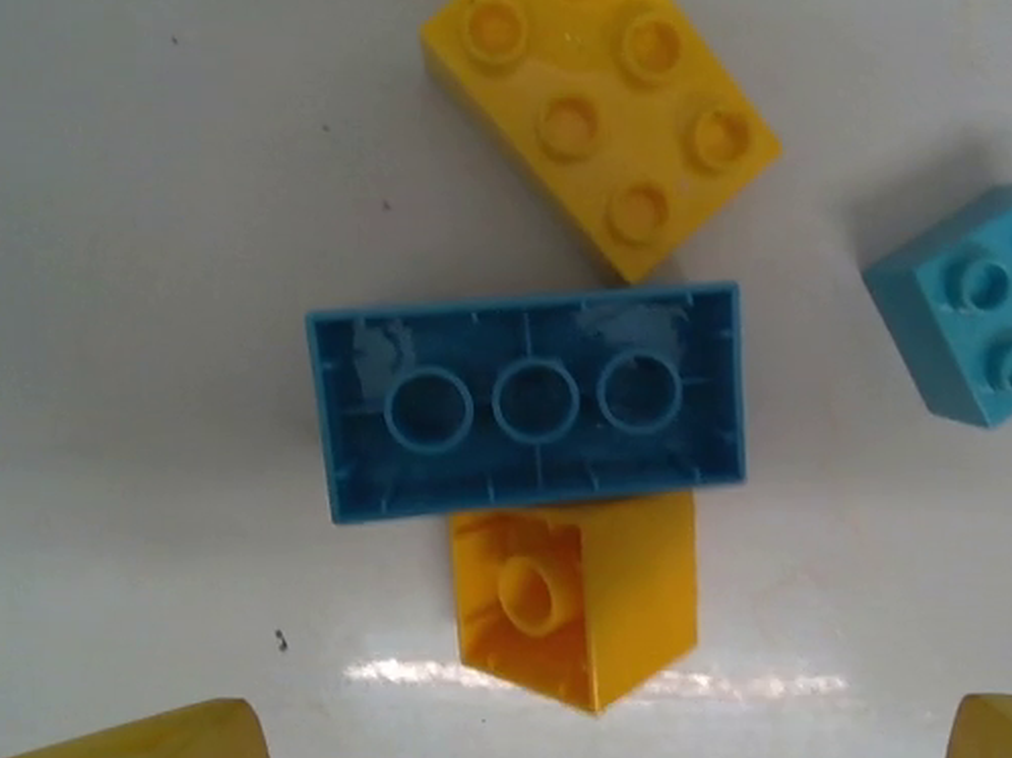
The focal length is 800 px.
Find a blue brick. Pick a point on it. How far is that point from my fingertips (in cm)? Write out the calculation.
Where the fingertips would meet: pixel (605, 739), depth ≈ 9.4 cm
Blue brick: pixel (525, 401), depth ≈ 12.2 cm
Forward = object depth − fingertip depth = 12.2 − 9.4 = 2.8 cm
Right of the fingertips ≈ -1.2 cm
Down from the fingertips ≈ -4.1 cm
Total distance = √(forward² + right² + down²) = √(2.8² + (-1.2)² + (-4.1)²) = 5.1 cm
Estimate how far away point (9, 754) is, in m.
0.142
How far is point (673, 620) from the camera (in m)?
0.136
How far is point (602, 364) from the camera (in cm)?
12.2
